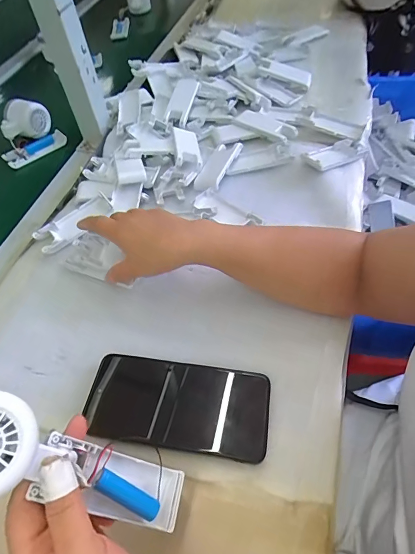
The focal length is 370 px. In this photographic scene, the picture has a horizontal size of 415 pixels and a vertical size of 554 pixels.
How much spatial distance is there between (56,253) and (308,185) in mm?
339

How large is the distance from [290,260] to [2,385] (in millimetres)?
309

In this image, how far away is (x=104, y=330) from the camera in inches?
15.73

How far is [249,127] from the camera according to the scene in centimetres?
58.6

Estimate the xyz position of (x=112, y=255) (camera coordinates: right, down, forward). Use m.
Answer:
(-0.111, -0.024, 0.432)

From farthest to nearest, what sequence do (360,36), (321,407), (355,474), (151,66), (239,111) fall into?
1. (360,36)
2. (151,66)
3. (239,111)
4. (355,474)
5. (321,407)

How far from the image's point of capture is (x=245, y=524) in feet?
0.943

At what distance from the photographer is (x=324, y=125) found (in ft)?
1.873

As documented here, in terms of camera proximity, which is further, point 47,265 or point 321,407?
point 47,265

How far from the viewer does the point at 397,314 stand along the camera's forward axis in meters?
0.355

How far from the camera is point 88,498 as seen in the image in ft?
0.797

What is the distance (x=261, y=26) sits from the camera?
2.791 ft

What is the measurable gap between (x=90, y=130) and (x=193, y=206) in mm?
257

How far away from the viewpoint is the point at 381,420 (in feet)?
1.403

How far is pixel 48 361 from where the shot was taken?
38.6cm

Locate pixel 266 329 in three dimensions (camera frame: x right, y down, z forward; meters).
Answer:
(0.061, 0.054, 0.385)

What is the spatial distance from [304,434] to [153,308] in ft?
0.648

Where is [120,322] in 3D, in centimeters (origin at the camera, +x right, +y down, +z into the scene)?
(-9.4, 4.9, 40.3)

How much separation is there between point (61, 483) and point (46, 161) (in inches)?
23.03

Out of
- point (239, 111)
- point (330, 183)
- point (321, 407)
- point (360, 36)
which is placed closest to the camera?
point (321, 407)

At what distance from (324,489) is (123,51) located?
95.7 cm

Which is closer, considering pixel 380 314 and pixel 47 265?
pixel 380 314
